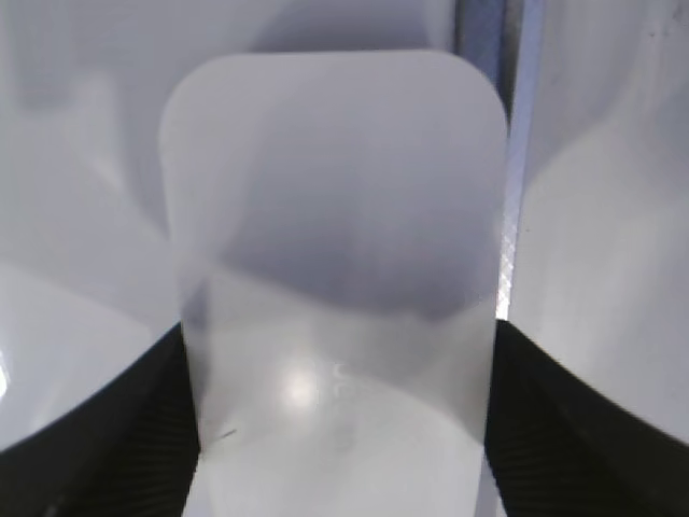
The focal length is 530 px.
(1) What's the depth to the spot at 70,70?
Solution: ~11.3 centimeters.
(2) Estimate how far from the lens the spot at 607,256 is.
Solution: ~15.0 centimeters.
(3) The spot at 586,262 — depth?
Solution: ~15.0 centimeters.
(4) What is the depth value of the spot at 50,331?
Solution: ~13.6 centimeters.
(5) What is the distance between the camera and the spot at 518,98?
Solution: ~11.6 centimeters.
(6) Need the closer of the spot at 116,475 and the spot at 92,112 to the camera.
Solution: The spot at 116,475.
